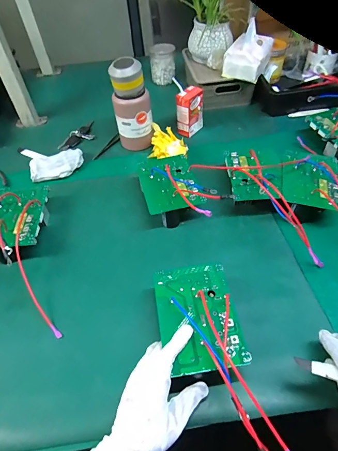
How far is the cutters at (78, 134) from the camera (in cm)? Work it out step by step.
Endpoints: (58, 150), (93, 134)
True size: about 10.5 cm
Size in the image = sqrt((93 - 58)^2 + (150 - 134)^2) = 38 px
Focal length: about 310 px
Distance from the camera = focal length * true size / size in the image = 310 * 10.5 / 38 = 85.7 cm
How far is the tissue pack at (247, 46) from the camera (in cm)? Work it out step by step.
Endpoints: (255, 26), (221, 75)
True size: about 15.9 cm
Size in the image = sqrt((255 - 221)^2 + (75 - 26)^2) = 60 px
Distance from the camera = focal length * true size / size in the image = 310 * 15.9 / 60 = 82.2 cm
